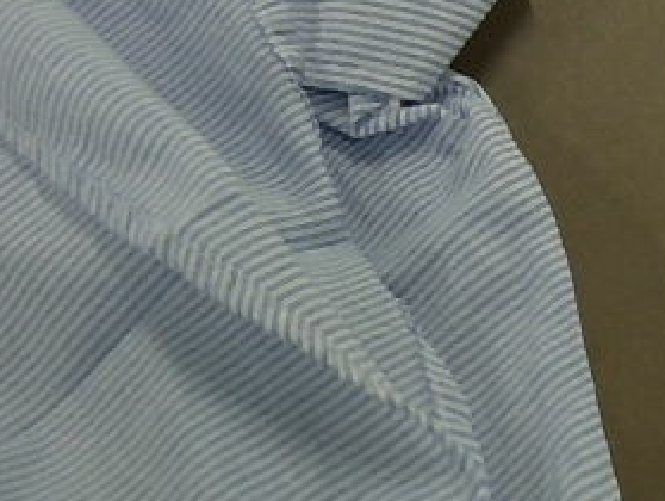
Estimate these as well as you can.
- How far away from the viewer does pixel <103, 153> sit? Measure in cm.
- Roughly 22.8 cm
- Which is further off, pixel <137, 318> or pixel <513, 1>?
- Pixel <513, 1>
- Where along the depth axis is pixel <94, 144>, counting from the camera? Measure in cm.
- Roughly 22.9 cm
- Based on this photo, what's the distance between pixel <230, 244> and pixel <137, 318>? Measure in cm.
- Roughly 3.3 cm
